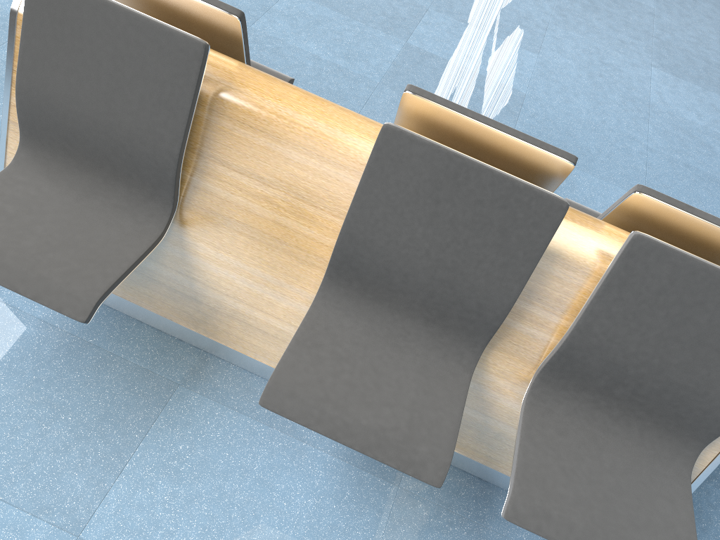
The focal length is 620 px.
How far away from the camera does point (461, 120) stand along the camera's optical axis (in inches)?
64.6

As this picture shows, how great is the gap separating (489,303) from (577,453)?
465 millimetres

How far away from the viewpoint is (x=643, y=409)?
1.69 metres

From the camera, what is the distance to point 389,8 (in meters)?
3.75

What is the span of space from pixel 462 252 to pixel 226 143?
2.29ft

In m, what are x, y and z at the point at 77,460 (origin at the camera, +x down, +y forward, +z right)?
(0.52, 1.71, -0.77)

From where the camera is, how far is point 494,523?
6.19 feet

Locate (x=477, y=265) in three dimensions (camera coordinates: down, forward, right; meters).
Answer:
(-0.01, 1.59, 0.30)

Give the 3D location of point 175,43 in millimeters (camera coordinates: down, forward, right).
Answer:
(-558, 1540, -456)

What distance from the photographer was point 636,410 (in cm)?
170

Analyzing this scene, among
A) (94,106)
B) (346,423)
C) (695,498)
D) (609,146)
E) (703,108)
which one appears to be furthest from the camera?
(703,108)

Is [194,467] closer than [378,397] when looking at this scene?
No

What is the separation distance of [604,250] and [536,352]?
34 cm

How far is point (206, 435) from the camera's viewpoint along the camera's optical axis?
6.03 ft

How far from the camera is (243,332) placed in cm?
195

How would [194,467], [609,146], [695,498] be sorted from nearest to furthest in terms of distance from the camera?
[194,467], [695,498], [609,146]

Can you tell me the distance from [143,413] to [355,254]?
0.80 metres

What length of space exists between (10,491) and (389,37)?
2.90 m

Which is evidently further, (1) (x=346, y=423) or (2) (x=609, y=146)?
(2) (x=609, y=146)

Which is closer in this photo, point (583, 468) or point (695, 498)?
point (583, 468)

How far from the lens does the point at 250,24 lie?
3268 millimetres

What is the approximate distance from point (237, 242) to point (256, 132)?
335mm

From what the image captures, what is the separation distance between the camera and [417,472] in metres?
1.51
